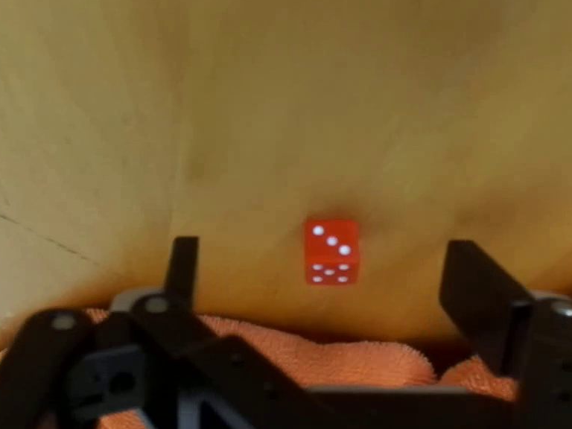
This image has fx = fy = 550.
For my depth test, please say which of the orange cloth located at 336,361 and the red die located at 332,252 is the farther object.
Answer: The orange cloth
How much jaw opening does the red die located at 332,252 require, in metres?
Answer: 0.017m
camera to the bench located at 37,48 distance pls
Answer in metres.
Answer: 0.123m
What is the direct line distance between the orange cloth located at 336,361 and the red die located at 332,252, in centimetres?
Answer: 7.4cm
